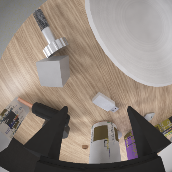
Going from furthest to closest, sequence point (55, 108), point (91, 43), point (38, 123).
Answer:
point (38, 123) > point (55, 108) > point (91, 43)

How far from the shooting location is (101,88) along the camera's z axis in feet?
0.399

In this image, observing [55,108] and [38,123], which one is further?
[38,123]

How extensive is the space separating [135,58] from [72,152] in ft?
1.279

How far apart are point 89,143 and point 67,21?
11.22 inches

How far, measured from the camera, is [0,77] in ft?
0.457

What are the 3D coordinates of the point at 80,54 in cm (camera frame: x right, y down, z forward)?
(-0.8, -3.9, 10.1)

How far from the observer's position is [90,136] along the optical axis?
195mm

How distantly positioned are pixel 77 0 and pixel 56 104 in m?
0.162

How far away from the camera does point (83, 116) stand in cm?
15.6

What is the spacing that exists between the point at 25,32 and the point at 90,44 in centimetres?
10.2

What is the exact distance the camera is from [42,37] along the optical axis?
0.309 ft

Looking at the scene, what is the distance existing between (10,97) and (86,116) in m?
0.203

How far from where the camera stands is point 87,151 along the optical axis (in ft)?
0.864

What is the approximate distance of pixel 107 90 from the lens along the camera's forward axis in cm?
12.3

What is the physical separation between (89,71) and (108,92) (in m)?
0.042

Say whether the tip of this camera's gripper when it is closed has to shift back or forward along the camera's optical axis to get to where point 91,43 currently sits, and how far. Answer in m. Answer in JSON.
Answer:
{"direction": "back", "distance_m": 0.038}

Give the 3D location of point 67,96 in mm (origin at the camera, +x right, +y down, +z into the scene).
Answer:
(-30, 17, 136)

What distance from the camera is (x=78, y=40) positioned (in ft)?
0.306

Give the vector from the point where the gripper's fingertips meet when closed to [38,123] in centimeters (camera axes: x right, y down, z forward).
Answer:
(-15.0, 6.5, 6.6)

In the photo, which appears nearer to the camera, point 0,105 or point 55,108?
point 55,108

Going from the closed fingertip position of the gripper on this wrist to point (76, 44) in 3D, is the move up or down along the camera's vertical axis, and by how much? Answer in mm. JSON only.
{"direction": "up", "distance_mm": 85}

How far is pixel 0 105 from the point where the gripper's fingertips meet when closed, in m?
0.351

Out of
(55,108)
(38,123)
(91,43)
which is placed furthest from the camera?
(38,123)

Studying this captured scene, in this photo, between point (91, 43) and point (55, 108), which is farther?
point (55, 108)

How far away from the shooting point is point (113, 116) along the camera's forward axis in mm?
148

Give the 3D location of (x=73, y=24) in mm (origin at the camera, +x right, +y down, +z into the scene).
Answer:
(-16, -72, 84)
